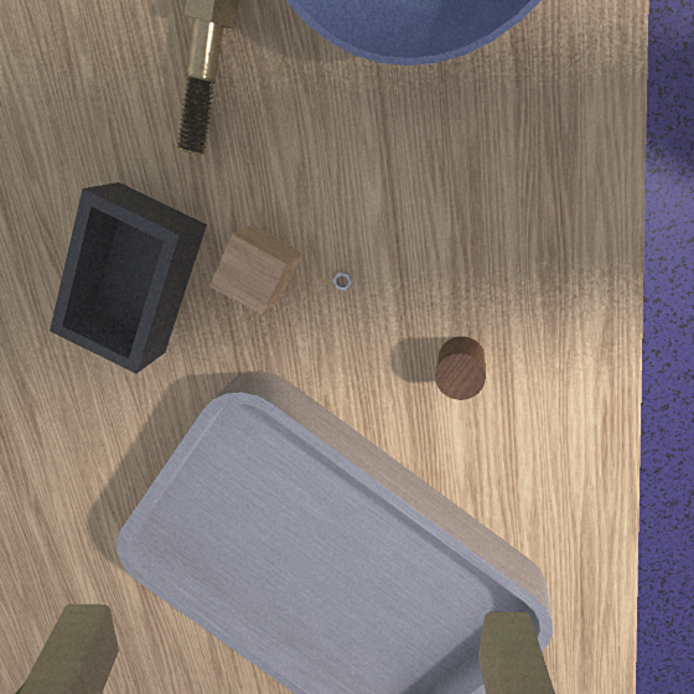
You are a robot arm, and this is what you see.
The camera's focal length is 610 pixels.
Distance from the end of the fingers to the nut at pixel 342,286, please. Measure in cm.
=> Around 24.2 cm.
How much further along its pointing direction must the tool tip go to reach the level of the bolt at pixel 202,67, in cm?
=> Around 24.9 cm.
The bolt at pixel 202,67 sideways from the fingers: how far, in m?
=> 0.066 m left.
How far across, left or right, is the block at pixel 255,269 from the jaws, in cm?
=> 4.1 cm left.
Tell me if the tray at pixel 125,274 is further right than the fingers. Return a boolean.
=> False
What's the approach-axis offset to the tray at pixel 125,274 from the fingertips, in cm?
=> Around 26.9 cm.
